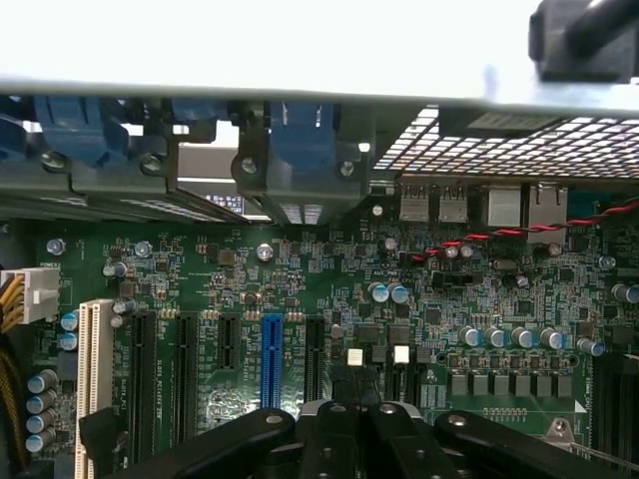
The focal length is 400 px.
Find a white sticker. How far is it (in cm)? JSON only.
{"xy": [500, 124], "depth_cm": 5.9}
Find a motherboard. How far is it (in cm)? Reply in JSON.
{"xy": [236, 319], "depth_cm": 18.2}
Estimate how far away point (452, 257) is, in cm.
18.2
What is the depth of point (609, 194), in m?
0.181
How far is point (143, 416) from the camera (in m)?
0.186
